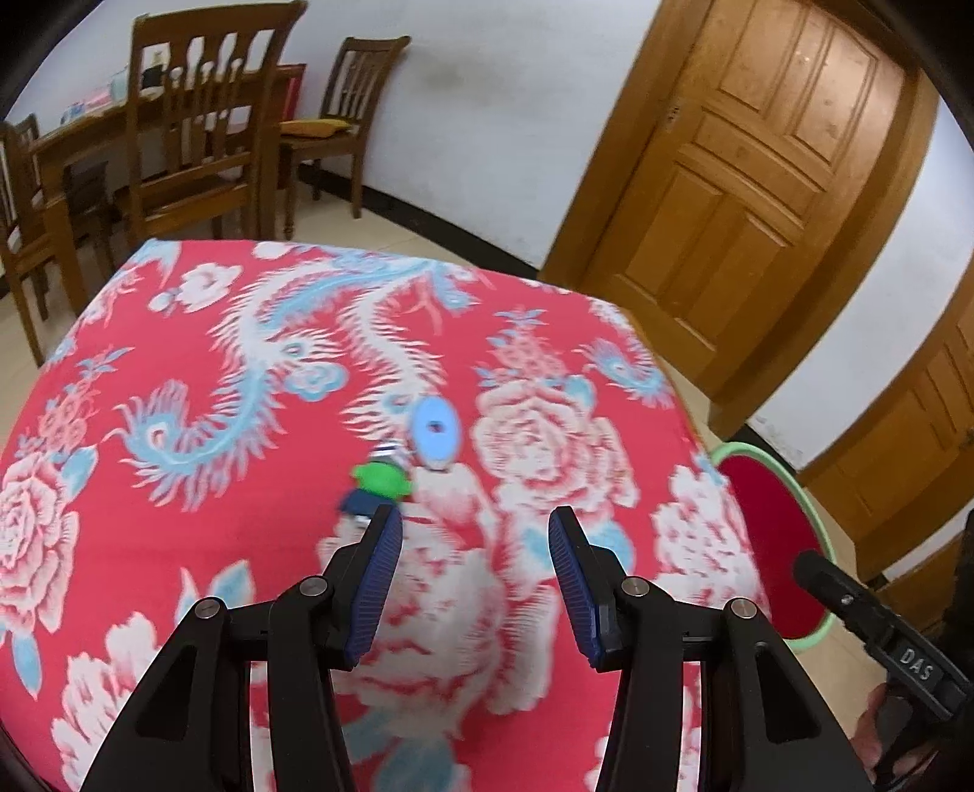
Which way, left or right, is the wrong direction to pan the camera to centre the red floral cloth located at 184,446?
Right
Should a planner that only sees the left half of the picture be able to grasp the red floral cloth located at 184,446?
Yes
